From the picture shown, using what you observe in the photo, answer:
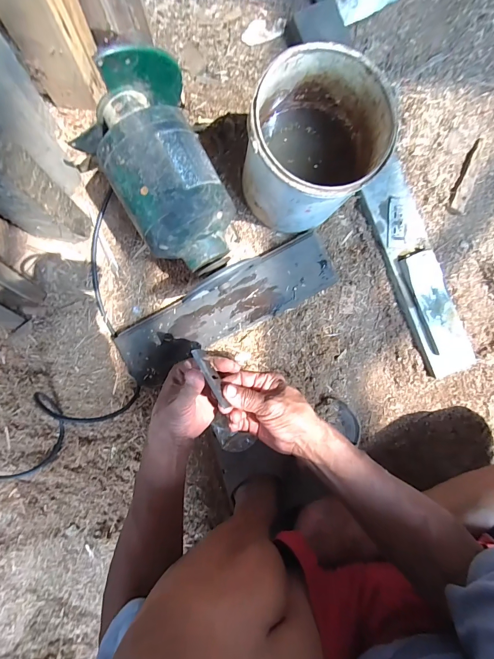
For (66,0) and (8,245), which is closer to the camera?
(66,0)

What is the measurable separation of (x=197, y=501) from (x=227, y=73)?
2.509 ft

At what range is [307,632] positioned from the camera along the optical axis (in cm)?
27.1

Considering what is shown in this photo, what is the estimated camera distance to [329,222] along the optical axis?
1.848ft

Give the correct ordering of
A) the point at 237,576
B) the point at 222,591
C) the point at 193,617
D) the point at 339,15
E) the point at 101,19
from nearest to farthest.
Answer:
the point at 193,617, the point at 222,591, the point at 237,576, the point at 101,19, the point at 339,15

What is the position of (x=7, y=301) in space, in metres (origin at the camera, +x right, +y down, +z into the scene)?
(-0.403, -0.048, 0.537)

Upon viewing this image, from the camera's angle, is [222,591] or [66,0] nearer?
[222,591]

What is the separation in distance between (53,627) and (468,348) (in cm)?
86.0

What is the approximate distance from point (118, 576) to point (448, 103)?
891 mm

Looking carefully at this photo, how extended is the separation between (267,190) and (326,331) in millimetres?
256

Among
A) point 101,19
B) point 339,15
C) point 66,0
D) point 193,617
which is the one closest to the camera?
point 193,617

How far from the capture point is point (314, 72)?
1.394ft

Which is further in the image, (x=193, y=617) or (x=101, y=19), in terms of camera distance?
(x=101, y=19)

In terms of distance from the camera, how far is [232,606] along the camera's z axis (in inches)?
8.94

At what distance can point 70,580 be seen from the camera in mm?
563

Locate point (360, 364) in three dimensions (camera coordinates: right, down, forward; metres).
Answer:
(0.209, 0.063, 0.585)

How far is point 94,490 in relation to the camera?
56.7 cm

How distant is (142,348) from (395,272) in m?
0.447

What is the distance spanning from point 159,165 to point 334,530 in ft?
1.798

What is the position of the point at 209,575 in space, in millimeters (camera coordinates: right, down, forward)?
(-31, 201, 261)

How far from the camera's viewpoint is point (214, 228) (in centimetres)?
40.6

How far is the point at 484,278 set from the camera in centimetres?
58.1

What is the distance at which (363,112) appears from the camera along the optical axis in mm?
443
